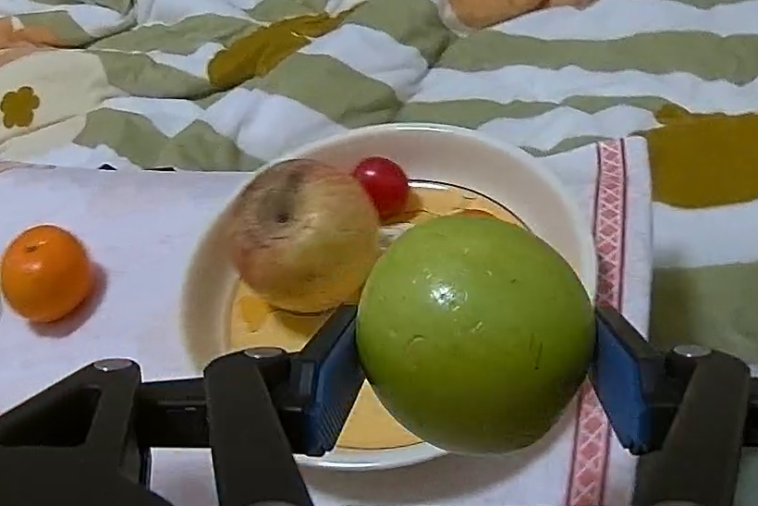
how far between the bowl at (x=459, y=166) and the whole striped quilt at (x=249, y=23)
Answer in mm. 642 mm
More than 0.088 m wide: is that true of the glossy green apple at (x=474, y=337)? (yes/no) No
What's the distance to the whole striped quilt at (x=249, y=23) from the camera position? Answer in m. 0.915 m
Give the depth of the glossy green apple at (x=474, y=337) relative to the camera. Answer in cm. 11.5 cm
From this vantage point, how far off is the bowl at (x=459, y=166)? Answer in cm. 38.1 cm
